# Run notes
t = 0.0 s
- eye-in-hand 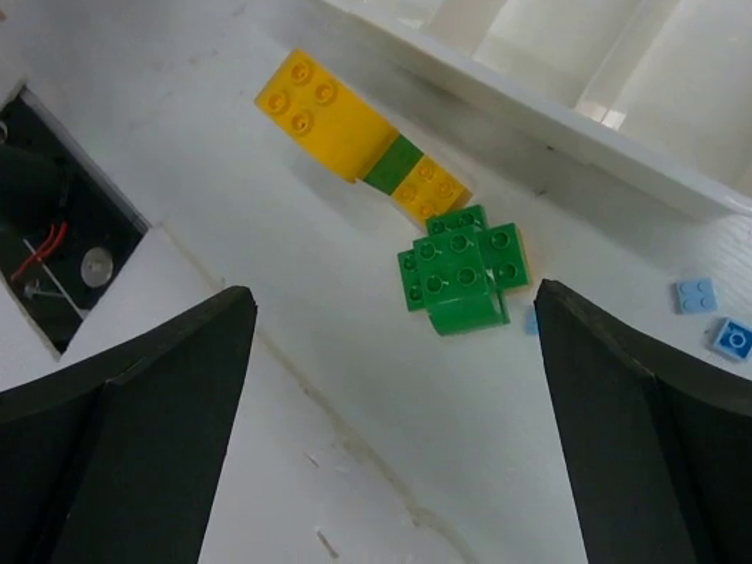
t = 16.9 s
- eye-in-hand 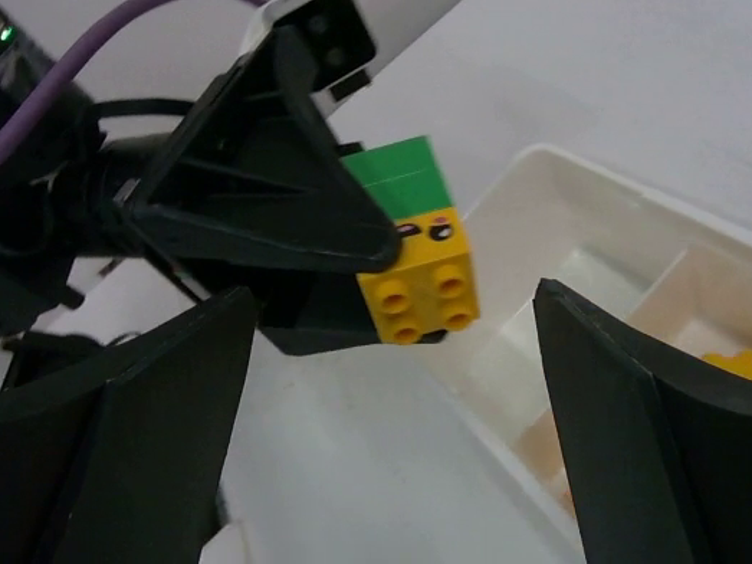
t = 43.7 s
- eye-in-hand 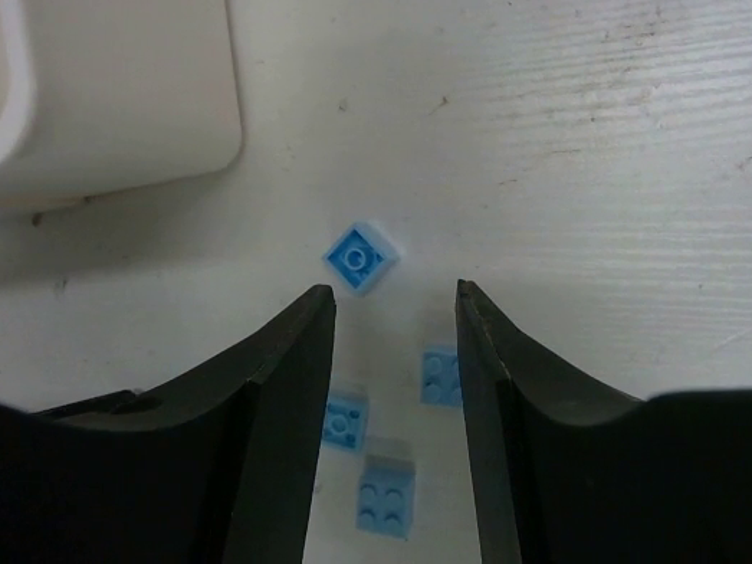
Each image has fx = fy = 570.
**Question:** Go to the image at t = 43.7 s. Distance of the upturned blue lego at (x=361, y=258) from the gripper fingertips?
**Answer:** 1.1 inches

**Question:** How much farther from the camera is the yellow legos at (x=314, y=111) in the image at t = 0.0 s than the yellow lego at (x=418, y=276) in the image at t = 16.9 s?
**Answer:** 3.4 inches

